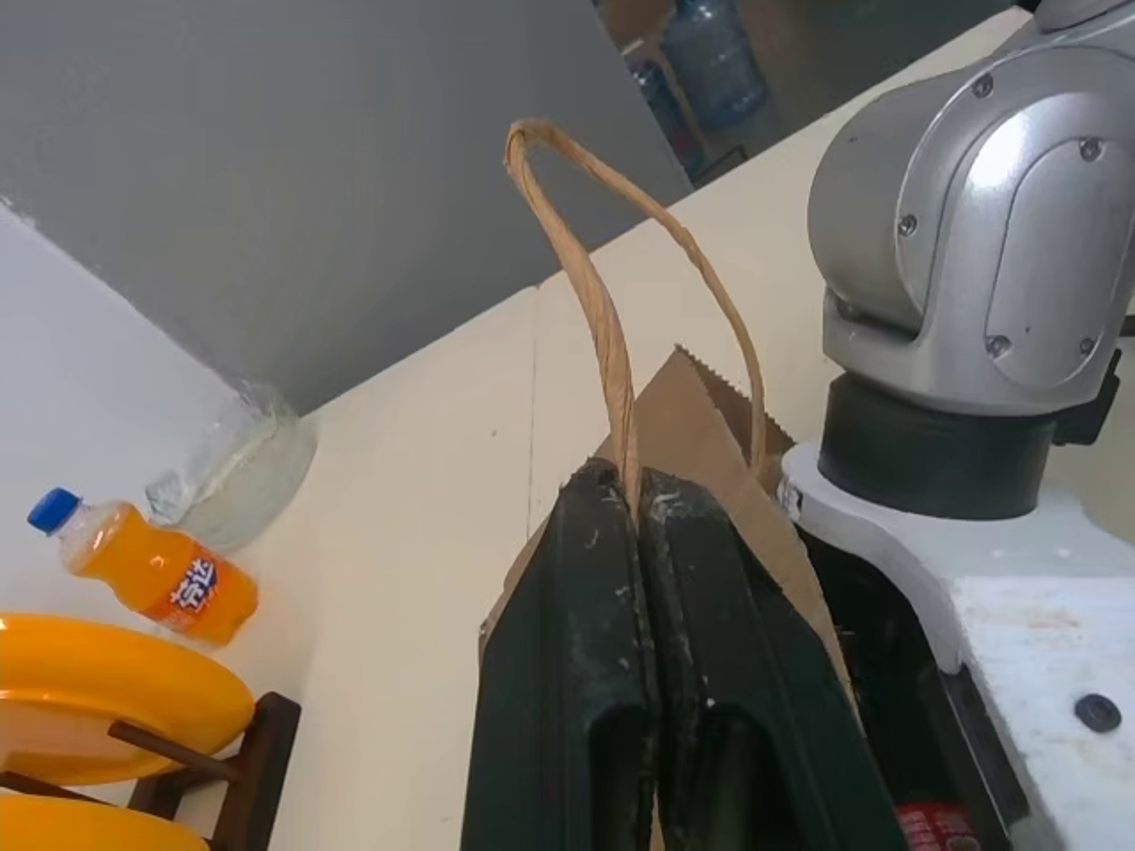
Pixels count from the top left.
The range from the camera to the bottle seen at [155, 568] is 468 mm.
The object referred to as the bottle seen at [155, 568] is roughly 155 mm long.
The real-world width of the bottle seen at [155, 568] is close to 53 mm.
